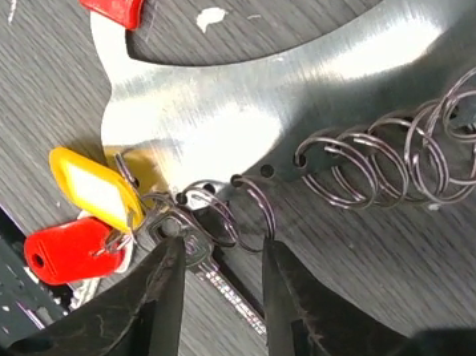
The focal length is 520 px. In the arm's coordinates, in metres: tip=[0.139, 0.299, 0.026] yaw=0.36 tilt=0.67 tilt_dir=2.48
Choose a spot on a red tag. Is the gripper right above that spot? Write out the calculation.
Red tag: pixel (64, 254)
Going straight down, the gripper lands at: (240, 231)
Error right in the picture ≈ -0.067 m
Error up in the picture ≈ -0.019 m
Picture right, in the arm's axes = (cos(yaw), sin(yaw)) = (cos(0.36), sin(0.36)) = (0.936, 0.352)
Picture up, in the arm's axes = (-sin(yaw), cos(yaw)) = (-0.352, 0.936)
Move = error right · picture right + error up · picture up = -0.067 · (0.936, 0.352) + (-0.019) · (-0.352, 0.936) = (-0.056, -0.041) m
New position = tip + move = (0.139, 0.299) + (-0.056, -0.041) = (0.083, 0.258) m
Length of the move = √((-0.056)² + (-0.041)²) = 0.069 m
Lined up (within 0.02 m)? 0.069 ≥ 0.02, so no
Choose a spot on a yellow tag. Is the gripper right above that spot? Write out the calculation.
Yellow tag: pixel (96, 187)
Going straight down, the gripper lands at: (240, 231)
Error right in the picture ≈ -0.046 m
Error up in the picture ≈ 0.011 m
Picture right, in the arm's axes = (cos(yaw), sin(yaw)) = (cos(0.36), sin(0.36)) = (0.936, 0.352)
Picture up, in the arm's axes = (-sin(yaw), cos(yaw)) = (-0.352, 0.936)
Move = error right · picture right + error up · picture up = -0.046 · (0.936, 0.352) + 0.011 · (-0.352, 0.936) = (-0.047, -0.006) m
New position = tip + move = (0.139, 0.299) + (-0.047, -0.006) = (0.092, 0.293) m
Length of the move = √((-0.047)² + (-0.006)²) = 0.047 m
Lined up (within 0.02 m)? 0.047 ≥ 0.02, so no
